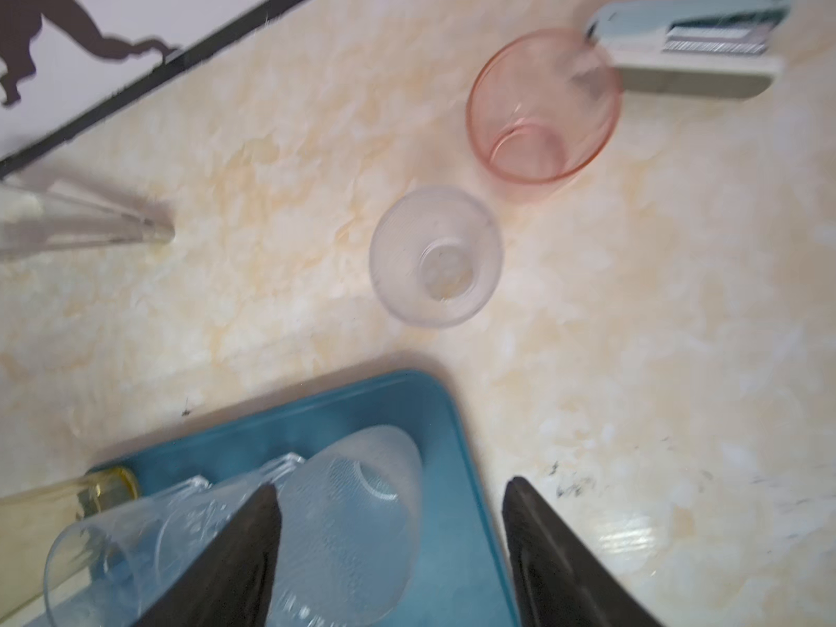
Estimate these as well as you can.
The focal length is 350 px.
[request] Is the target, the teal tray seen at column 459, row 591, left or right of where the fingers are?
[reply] right
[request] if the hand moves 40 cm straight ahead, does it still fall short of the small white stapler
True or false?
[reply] false
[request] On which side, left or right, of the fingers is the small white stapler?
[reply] right
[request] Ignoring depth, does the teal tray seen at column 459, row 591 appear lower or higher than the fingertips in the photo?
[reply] lower
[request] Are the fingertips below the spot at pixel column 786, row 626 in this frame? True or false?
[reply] false
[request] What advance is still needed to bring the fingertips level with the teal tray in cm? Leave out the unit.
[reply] 8.1
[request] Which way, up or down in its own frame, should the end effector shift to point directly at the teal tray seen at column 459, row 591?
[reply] down
